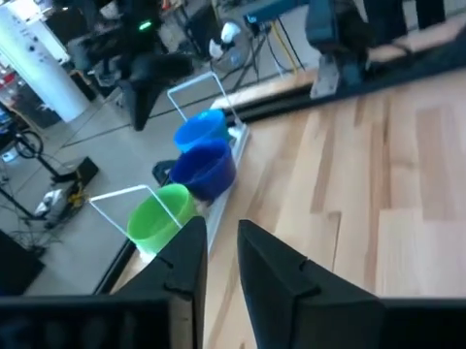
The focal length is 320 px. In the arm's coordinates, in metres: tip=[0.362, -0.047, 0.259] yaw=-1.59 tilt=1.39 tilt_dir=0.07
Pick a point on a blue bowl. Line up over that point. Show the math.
Blue bowl: pixel (216, 171)
Going straight down, the gripper lands: below the picture
Gap right in the picture: about -0.062 m
Gap up in the picture: about 0.370 m
Picture right, in the arm's axes = (cos(yaw), sin(yaw)) = (cos(-1.59), sin(-1.59)) = (-0.019, -1.000)
Picture up, in the arm's axes = (-sin(yaw), cos(yaw)) = (1.000, -0.019)
Move = gap right * picture right + gap up * picture up = -0.062 * (-0.019, -1.000) + 0.370 * (1.000, -0.019) = (0.371, 0.055) m
Goal = tip + move = (0.362, -0.047) + (0.371, 0.055) = (0.733, 0.008) m
Distance to move = sqrt(0.371^2 + 0.055^2) = 0.375 m
Lined up to begin with (within 0.02 m)? 0.375 >= 0.02, so no
